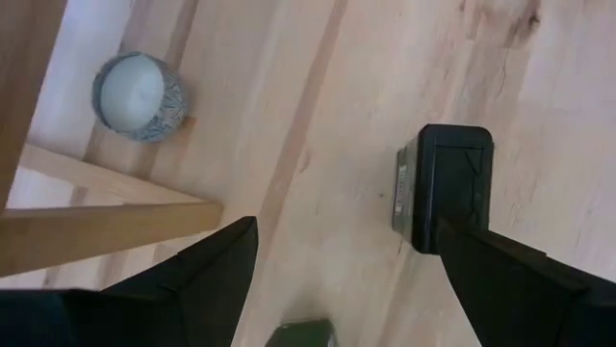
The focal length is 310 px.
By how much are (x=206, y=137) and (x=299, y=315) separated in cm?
14.9

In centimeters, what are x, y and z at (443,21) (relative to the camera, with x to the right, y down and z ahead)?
(9.4, -11.0, 22.0)

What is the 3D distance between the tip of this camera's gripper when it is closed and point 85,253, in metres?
0.101

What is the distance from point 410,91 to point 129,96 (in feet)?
0.649

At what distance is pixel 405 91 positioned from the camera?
0.220 m

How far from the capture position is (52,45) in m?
0.086

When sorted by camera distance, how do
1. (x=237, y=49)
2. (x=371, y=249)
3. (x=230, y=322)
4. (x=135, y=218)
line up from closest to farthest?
(x=230, y=322) → (x=135, y=218) → (x=371, y=249) → (x=237, y=49)

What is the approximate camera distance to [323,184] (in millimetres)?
224

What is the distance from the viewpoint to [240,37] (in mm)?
242

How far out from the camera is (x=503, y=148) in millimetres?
208

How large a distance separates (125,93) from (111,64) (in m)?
0.023

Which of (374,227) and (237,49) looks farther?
(237,49)

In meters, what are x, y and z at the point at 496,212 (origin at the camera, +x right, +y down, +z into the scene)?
(0.123, 0.023, 0.206)

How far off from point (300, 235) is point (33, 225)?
15.3 cm

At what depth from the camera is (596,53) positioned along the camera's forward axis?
8.01 inches

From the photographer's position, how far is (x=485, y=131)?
137mm

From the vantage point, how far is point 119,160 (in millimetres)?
249

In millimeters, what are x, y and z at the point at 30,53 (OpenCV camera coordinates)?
(-74, -33, 81)

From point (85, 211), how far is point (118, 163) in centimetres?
15.0

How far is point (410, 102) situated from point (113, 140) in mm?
235

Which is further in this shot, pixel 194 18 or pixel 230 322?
pixel 194 18

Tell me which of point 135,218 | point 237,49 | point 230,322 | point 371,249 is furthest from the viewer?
point 237,49

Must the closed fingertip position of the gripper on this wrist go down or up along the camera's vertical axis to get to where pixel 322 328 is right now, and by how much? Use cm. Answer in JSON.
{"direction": "down", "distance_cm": 7.7}

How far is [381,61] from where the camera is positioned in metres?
0.224

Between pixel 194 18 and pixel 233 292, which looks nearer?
pixel 233 292

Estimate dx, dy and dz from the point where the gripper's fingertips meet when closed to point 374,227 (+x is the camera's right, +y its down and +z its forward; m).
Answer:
(0.034, 0.016, 0.107)

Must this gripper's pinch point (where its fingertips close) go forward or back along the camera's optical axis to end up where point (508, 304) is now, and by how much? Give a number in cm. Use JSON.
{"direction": "back", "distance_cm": 3.9}
